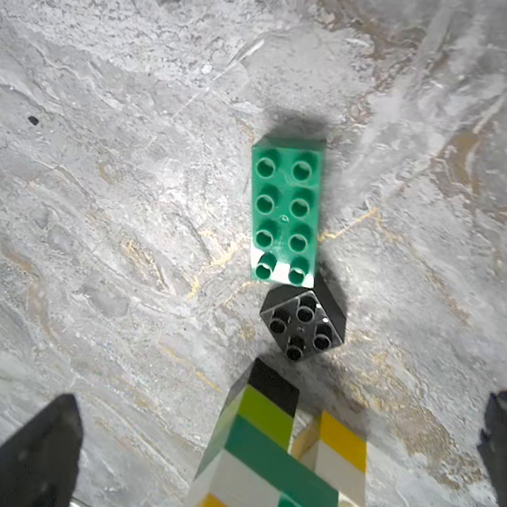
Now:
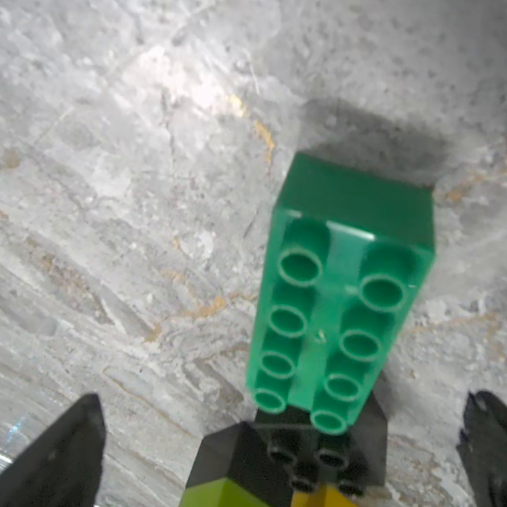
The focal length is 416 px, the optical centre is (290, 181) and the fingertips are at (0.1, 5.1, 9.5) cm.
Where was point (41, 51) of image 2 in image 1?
[143, 111]
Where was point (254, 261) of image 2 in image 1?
[250, 209]
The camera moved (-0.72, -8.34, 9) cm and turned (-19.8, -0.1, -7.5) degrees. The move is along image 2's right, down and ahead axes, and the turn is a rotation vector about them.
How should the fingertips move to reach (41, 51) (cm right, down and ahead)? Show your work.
Match in image 1: (143, 111)
Lens distortion: small
With the camera's turn undone = (143, 111) rotated by (19.8, 0.1, 7.5) degrees = (145, -75)
Parallax in y = -75 − 51 = -126 px
Pixels from centre = -75 − 181 = -256 px
Depth = (focal length × move down − pixels from centre × move ahead) ÷ parallax = (416 × (-8.34) − (-256) × 9) ÷ (-126) = (-3469.44 − (-2304)) ÷ (-126) = -1165.44 ÷ (-126) = 9.2 cm
Right of the camera ≈ -5.5 cm
Down from the camera ≈ -2.7 cm
Offset = (right, down, depth) − fingertips = (-5.5, -2.7, 9.2) − (0.1, 5.1, 9.5) = (-5.6, -7.8, -0.3) cm
Between the fingers? no
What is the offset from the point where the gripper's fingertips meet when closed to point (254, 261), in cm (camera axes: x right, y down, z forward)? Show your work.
Match in image 1: (250, 209)
Lens distortion: small
With the camera's turn undone = (250, 209) rotated by (19.8, 0.1, 7.5) degrees = (255, 57)
Parallax in y = 57 − 261 = -204 px
Pixels from centre = 57 − 181 = -124 px
Depth = (focal length × move down − pixels from centre × move ahead) ÷ parallax = (416 × (-8.34) − (-124) × 9) ÷ (-204) = (-3469.44 − (-1116)) ÷ (-204) = -2353.44 ÷ (-204) = 11.5 cm
Right of the camera = (x − centre x) × depth ÷ focal length = (254 − 290) × 11.5 ÷ 416 = -1.0 cm
Down from the camera = (y − centre y) × depth ÷ focal length = (261 − 181) × 11.5 ÷ 416 = 2.2 cm
Offset = (right, down, depth) − fingertips = (-1.0, 2.2, 11.5) − (0.1, 5.1, 9.5) = (-1.1, -2.9, 2.0) cm
Between the fingers? no
